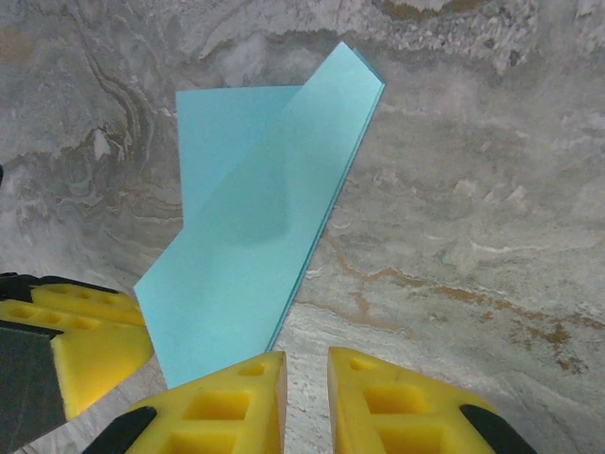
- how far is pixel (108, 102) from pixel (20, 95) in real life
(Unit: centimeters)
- 16.7 centimeters.
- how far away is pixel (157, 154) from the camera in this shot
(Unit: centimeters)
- 18.4 centimeters.
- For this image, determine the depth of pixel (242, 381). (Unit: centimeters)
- 7.3 centimeters.
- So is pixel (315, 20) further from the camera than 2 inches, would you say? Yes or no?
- Yes.
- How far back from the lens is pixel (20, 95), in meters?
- 0.310 meters.
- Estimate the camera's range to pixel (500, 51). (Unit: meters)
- 0.084 meters.
